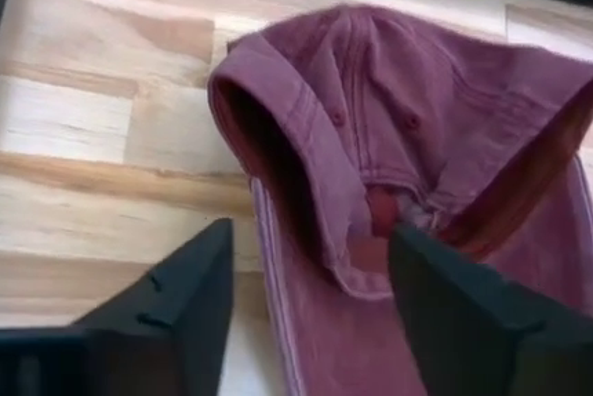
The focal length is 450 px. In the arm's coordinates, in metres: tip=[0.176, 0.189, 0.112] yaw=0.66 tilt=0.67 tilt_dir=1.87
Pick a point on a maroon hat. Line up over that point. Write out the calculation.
Maroon hat: at (393, 119)
Spot straight below the gripper: (264, 255)
Gap right in the image ≈ 0.077 m
Gap up in the image ≈ 0.073 m
Image right, in the arm's axes = (cos(yaw), sin(yaw)) = (cos(0.66), sin(0.66)) = (0.790, 0.613)
Image up, in the arm's axes = (-sin(yaw), cos(yaw)) = (-0.613, 0.790)
Move = gap right * image right + gap up * image up = 0.077 * (0.790, 0.613) + 0.073 * (-0.613, 0.790) = (0.016, 0.105) m
Goal = tip + move = (0.176, 0.189) + (0.016, 0.105) = (0.192, 0.294) m
Length of the move = sqrt(0.016^2 + 0.105^2) = 0.106 m
Lined up already (within 0.02 m)? 0.106 >= 0.02, so no
